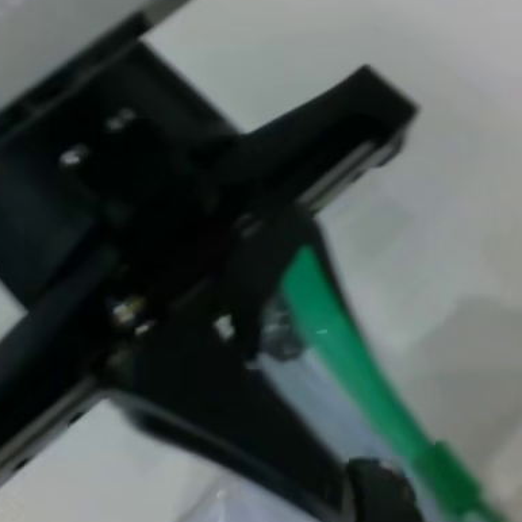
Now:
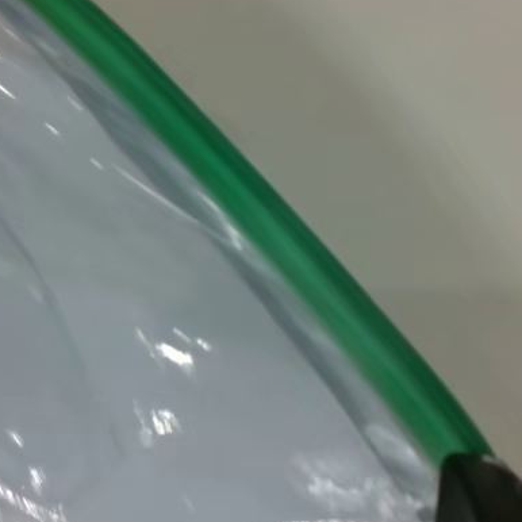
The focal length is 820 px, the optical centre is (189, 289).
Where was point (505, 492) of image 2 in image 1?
on the gripper
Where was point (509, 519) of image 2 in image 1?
on the gripper
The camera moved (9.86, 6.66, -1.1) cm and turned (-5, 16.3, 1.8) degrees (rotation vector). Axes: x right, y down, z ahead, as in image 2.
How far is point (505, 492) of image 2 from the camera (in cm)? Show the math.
In image 1: it moves with the camera, so can't triangulate
Depth by eye ≈ 11.0 cm
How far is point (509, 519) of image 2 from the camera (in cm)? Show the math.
In image 1: it moves with the camera, so can't triangulate
Depth by eye ≈ 10.3 cm
